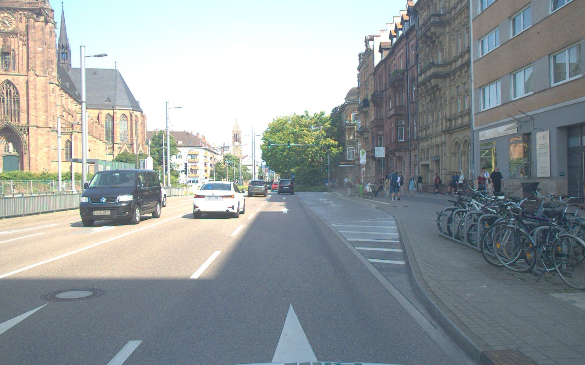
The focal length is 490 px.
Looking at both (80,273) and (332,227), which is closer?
(80,273)

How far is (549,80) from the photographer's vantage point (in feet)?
80.8

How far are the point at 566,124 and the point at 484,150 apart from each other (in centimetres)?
1018

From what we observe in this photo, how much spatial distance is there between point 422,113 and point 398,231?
35.6 meters

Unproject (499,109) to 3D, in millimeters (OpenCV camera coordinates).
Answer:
(12408, -4124, 30124)

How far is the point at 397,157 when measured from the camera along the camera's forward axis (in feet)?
180

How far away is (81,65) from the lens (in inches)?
1093

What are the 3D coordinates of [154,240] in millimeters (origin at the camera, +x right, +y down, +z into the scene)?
(-3596, 1458, 12378)

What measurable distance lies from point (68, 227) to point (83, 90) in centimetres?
1352

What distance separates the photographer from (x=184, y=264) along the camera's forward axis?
349 inches

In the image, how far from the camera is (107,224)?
58.7 feet

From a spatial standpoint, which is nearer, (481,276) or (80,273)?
(481,276)

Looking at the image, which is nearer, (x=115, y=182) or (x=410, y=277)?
(x=410, y=277)

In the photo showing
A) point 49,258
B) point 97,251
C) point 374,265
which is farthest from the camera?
point 97,251

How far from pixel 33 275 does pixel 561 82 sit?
2400cm

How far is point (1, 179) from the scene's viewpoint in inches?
3035

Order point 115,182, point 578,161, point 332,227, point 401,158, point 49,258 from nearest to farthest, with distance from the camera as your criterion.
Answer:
point 49,258, point 332,227, point 115,182, point 578,161, point 401,158

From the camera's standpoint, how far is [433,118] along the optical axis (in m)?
42.9

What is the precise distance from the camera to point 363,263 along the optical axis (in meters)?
9.03

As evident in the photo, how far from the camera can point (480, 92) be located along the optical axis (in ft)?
109

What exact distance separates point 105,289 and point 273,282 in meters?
2.34

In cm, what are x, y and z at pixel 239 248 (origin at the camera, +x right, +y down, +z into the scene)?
(-127, 145, 1088)

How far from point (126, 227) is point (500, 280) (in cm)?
1255
